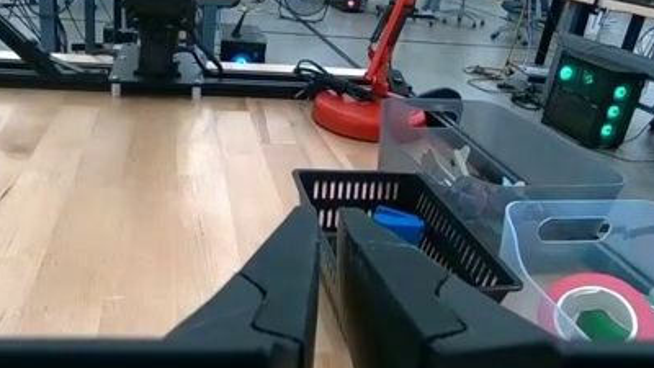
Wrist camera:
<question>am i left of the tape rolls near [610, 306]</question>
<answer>Yes</answer>
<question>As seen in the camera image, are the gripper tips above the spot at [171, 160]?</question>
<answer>No.</answer>
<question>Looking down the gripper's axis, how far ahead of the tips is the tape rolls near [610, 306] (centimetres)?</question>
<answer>Close to 16.4 cm.</answer>
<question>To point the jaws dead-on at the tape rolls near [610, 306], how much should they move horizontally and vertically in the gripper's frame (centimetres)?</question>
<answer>Go 18.6 cm right and 14.8 cm down.</answer>
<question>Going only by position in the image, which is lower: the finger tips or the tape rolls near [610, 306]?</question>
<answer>In the image, the tape rolls near [610, 306] appears lower than the finger tips.</answer>
